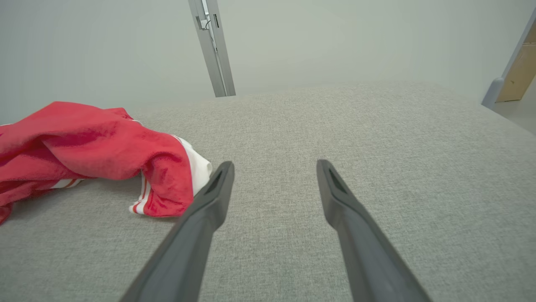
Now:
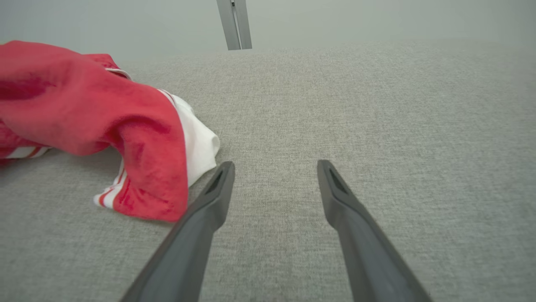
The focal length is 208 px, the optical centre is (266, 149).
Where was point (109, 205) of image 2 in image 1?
[141, 211]
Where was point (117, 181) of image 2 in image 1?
[141, 197]
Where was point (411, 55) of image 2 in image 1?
[349, 98]
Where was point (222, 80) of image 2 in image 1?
[211, 123]
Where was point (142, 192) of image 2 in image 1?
[163, 200]
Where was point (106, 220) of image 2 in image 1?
[135, 223]
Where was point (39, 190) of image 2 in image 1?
[79, 209]
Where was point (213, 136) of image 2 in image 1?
[208, 163]
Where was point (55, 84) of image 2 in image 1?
[105, 135]
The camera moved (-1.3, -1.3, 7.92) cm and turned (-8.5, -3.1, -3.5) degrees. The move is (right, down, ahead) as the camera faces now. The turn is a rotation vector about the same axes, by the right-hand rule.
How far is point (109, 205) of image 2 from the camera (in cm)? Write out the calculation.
In image 1: (141, 211)
Lens distortion: small
Without the rotation = (141, 211) rotated by (8.5, 3.1, 3.5) degrees = (157, 170)
Disparity in x = 157 - 109 = 48 px
Pixels from centre = 157 - 266 = -109 px
Depth = (focal length * move right - pixels from centre * move ahead) / disparity = (208 * (-1.3) - (-109) * 7.92) / 48 = (-270.4 - (-863.28)) / 48 = 592.88 / 48 = 12.4 cm
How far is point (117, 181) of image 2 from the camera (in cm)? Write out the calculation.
In image 1: (141, 197)
Lens distortion: small
Without the rotation = (141, 197) rotated by (8.5, 3.1, 3.5) degrees = (156, 157)
Disparity in x = 156 - 117 = 39 px
Pixels from centre = 156 - 266 = -110 px
Depth = (focal length * move right - pixels from centre * move ahead) / disparity = (208 * (-1.3) - (-110) * 7.92) / 39 = (-270.4 - (-871.2)) / 39 = 600.8 / 39 = 15.4 cm
